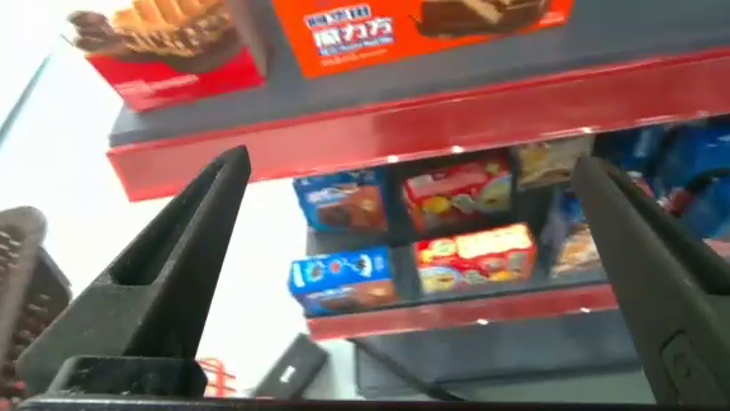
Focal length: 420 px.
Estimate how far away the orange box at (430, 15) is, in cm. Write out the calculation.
True size: about 17.9 cm
Edges: (279, 15), (568, 15)
Apparent size = 568 - 279 = 289 px
Distance = focal length * true size / apparent size = 420 * 17.9 / 289 = 26.0 cm
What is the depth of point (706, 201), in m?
0.53
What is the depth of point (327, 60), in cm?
26.4
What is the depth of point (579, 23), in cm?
26.9
